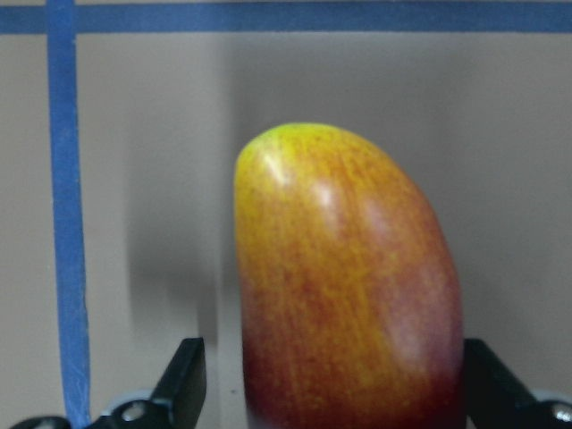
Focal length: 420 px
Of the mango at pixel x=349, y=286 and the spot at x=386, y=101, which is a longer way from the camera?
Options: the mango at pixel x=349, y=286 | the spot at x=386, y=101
the spot at x=386, y=101
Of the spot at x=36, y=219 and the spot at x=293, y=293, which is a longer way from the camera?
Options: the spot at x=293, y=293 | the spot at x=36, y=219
the spot at x=36, y=219
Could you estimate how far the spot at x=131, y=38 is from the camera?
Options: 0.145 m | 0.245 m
0.145 m
